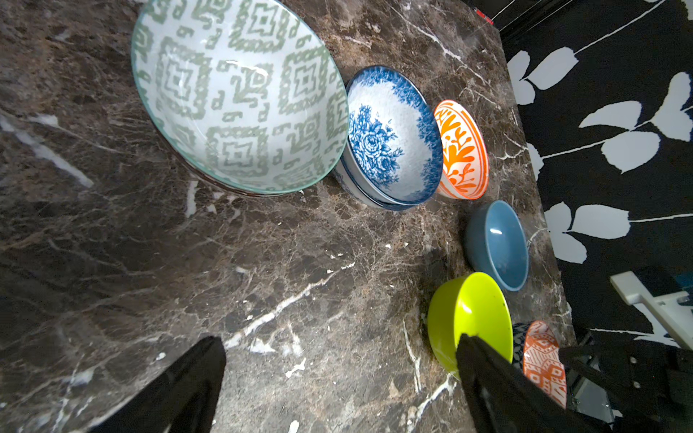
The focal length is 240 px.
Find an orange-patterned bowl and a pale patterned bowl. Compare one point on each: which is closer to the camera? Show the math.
Orange-patterned bowl: pixel (465, 157), depth ≈ 30.7 cm
Pale patterned bowl: pixel (239, 83), depth ≈ 17.4 cm
Depths: 17.4 < 30.7
Answer: pale patterned bowl
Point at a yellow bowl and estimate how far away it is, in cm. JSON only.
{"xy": [467, 309], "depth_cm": 30.0}
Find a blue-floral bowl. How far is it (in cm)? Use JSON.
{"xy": [395, 145], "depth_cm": 25.7}
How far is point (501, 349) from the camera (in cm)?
27.7
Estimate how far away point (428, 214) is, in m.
0.320
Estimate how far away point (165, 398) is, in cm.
6.5
